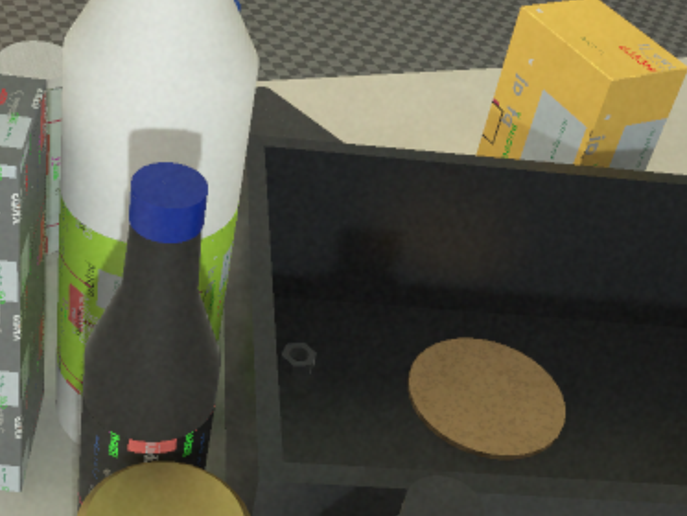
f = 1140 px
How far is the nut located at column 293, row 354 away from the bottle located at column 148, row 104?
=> approximately 0.261 meters
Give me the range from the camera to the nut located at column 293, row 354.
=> approximately 0.701 meters
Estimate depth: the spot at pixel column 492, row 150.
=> approximately 0.825 meters
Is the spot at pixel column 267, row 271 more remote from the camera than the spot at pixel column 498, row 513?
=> yes
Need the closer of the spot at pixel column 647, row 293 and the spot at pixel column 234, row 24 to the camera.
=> the spot at pixel column 234, row 24
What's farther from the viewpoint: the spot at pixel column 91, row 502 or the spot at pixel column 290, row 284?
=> the spot at pixel column 290, row 284
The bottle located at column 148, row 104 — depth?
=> approximately 0.477 meters
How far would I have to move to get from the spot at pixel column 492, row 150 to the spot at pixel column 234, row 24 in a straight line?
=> approximately 0.365 meters
